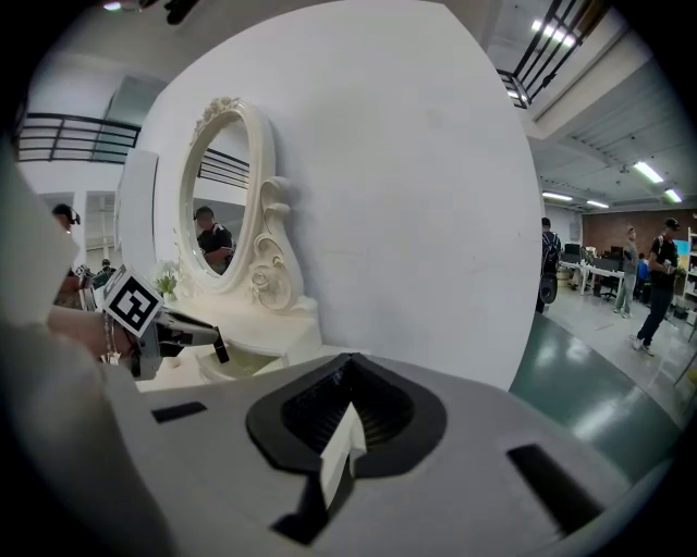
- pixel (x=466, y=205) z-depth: 0.28 m.
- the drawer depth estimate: 0.30 m.
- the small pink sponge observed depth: Not in frame.
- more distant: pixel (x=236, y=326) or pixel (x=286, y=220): Pixel (x=286, y=220).
